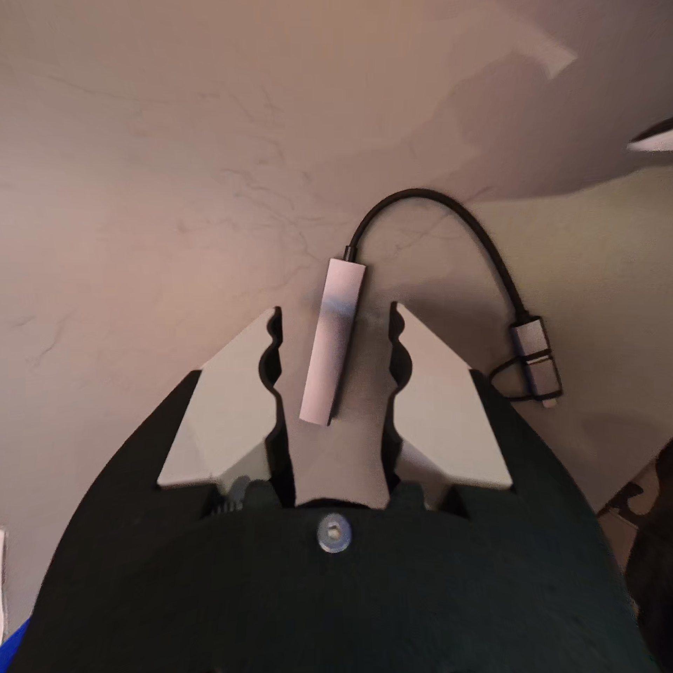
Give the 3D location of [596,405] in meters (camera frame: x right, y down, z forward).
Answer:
(0.158, 0.042, 0.172)

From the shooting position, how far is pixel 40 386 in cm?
20.5

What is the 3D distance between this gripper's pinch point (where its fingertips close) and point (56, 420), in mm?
233

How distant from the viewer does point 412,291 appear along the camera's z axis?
6.42 inches

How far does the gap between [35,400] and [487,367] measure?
1.043 ft

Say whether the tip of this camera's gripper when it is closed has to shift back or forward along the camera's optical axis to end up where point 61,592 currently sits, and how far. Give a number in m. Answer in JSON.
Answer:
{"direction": "back", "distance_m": 0.106}

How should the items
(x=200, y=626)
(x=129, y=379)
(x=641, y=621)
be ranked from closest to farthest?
(x=200, y=626) → (x=129, y=379) → (x=641, y=621)

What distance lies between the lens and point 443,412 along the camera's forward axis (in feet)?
0.251

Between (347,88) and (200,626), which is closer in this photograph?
(200,626)

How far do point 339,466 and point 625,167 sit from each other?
0.231 m

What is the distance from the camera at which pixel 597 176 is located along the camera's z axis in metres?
0.139

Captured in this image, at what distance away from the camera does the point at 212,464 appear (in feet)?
0.210

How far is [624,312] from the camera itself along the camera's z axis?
155mm

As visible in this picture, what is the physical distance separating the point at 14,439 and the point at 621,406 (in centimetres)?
42.9

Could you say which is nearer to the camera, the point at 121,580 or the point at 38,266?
the point at 121,580

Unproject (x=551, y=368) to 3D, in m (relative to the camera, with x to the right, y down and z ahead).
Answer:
(0.122, 0.018, 0.160)

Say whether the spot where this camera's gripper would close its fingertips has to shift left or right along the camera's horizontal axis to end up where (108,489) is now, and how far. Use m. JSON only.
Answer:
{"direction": "left", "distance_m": 0.048}

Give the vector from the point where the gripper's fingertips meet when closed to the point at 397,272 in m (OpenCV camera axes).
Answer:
(0.035, -0.021, 0.009)

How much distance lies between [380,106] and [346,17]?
0.039m

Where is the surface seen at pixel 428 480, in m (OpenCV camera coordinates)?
(0.021, 0.033, 0.064)

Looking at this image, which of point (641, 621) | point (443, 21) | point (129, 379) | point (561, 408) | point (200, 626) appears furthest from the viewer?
point (641, 621)

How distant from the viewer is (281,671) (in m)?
0.036

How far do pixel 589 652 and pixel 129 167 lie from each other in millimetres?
235

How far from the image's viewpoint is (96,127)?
0.502 ft

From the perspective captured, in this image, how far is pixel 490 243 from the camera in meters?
0.147

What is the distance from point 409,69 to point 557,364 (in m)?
0.175

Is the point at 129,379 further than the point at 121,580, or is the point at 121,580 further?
the point at 129,379
